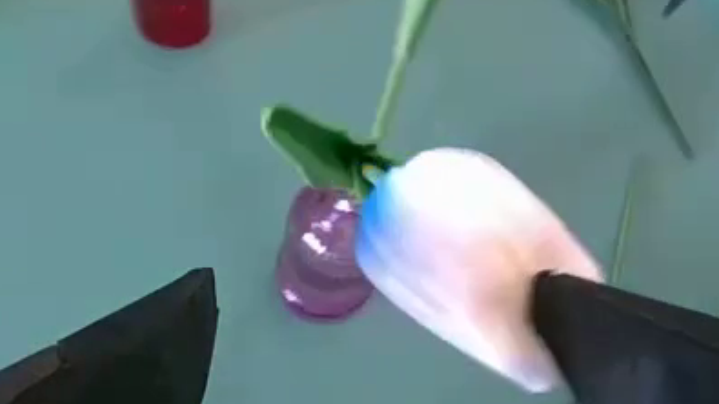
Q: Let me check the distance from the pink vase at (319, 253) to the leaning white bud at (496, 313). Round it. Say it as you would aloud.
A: Twenty centimetres.
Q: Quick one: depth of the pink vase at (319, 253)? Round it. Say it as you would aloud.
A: Thirty-one centimetres.
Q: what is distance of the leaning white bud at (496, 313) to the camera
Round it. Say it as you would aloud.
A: Twelve centimetres.
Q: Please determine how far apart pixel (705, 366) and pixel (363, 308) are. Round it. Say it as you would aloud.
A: Thirty-two centimetres.
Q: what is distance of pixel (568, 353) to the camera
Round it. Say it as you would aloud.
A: Eleven centimetres.
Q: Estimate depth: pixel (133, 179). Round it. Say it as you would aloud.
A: Forty centimetres.
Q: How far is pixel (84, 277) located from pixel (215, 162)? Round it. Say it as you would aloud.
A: Eleven centimetres.
